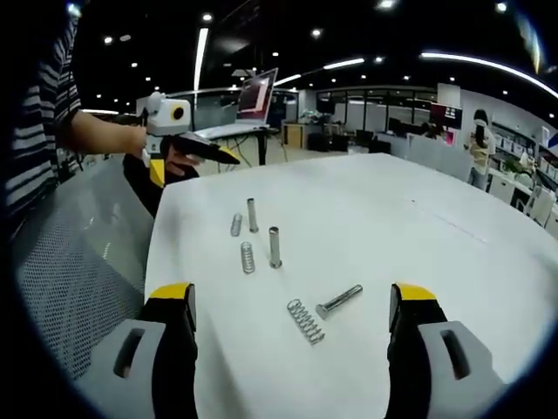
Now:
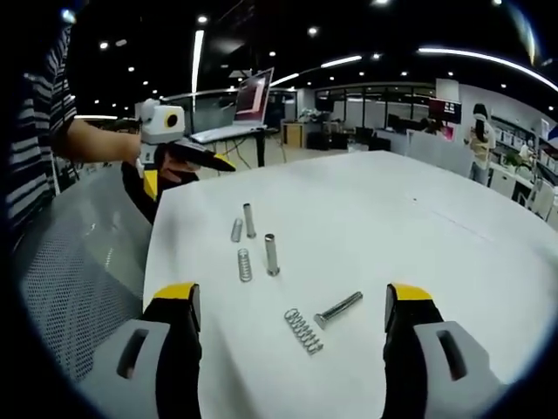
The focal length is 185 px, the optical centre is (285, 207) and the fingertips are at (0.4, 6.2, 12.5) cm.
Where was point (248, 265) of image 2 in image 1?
[250, 258]
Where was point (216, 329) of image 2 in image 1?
[210, 328]
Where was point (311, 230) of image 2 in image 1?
[312, 226]
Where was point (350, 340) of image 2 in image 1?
[350, 331]
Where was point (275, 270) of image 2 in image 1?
[277, 262]
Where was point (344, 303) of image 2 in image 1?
[345, 295]
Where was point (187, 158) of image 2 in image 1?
[191, 151]
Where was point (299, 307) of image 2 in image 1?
[301, 298]
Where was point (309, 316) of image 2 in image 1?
[311, 306]
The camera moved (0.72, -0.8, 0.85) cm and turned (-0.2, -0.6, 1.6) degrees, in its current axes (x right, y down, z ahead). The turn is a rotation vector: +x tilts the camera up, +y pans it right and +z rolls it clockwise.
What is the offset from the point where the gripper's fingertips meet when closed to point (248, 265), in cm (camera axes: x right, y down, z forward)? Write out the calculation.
Match in image 1: (250, 258)
Lens distortion: small
Corrected for the turn = (250, 258) rotated by (0.2, 0.6, -1.6) degrees = (253, 258)
Parallax in y = 258 - 265 = -7 px, too small to triangulate
Depth by eye ≈ 24.1 cm
Right of the camera ≈ -5.2 cm
Down from the camera ≈ 8.0 cm
From the fingertips = (right, down, depth) - fingertips = (-5.2, 8.0, 24.1) - (0.4, 6.2, 12.5) = (-5.6, 1.8, 11.6) cm
Would closing now pinch that exact spot? no
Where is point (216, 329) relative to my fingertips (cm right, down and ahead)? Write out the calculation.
Match in image 1: (210, 328)
Lens distortion: too large to triangulate
Depth by eye ≈ 15.3 cm
Right of the camera ≈ -7.2 cm
Down from the camera ≈ 12.7 cm
From the fingertips = (right, down, depth) - fingertips = (-7.2, 12.7, 15.3) - (0.4, 6.2, 12.5) = (-7.6, 6.5, 2.8) cm
Would closing now pinch that exact spot? no
